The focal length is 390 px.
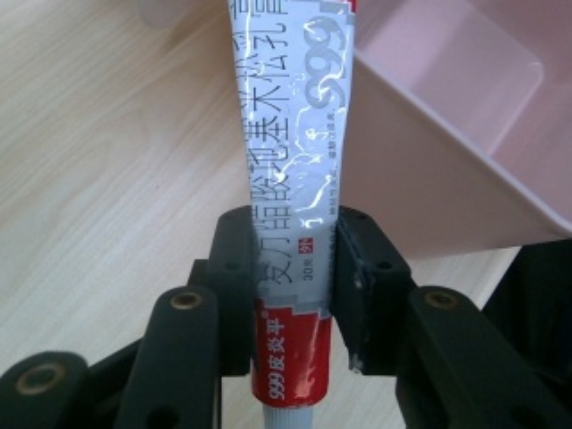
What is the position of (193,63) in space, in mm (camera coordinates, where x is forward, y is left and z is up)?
(258, 63, 102)

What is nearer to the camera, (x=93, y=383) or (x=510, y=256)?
(x=93, y=383)

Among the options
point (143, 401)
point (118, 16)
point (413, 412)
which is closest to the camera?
point (143, 401)

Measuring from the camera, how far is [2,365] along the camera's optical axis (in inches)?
7.85

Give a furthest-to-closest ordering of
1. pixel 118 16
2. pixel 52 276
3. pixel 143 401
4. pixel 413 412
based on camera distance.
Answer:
1. pixel 118 16
2. pixel 52 276
3. pixel 413 412
4. pixel 143 401

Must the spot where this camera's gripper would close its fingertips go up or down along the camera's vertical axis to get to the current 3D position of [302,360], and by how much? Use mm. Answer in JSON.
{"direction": "down", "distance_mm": 28}

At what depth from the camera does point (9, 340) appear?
202 mm

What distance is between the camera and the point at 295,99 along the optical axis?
0.269 feet

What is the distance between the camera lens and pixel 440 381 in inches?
2.30

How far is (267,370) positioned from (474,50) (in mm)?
308

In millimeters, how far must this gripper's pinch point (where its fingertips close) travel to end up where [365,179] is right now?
103

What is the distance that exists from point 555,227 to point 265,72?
118mm

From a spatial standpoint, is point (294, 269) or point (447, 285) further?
point (447, 285)

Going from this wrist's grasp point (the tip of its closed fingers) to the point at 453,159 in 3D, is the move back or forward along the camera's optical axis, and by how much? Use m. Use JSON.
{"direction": "forward", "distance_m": 0.035}

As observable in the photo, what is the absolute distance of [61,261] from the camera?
0.216 m

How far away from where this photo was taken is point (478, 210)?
164mm

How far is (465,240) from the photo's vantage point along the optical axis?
7.46 inches

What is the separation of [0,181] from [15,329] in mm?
87

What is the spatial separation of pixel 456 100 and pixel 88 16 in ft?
0.873

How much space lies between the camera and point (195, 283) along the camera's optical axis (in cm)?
7.9

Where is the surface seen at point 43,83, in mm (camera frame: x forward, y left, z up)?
(233, 153, 83)

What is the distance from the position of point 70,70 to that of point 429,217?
0.761 feet

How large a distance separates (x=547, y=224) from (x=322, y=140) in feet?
0.334

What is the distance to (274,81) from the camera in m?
0.081

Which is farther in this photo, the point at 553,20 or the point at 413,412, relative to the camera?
the point at 553,20

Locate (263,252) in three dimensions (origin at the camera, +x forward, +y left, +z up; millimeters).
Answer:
(89, 5, -9)

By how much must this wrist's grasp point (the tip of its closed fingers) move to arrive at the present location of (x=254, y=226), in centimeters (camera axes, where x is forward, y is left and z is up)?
(-2.7, 0.8, 0.5)
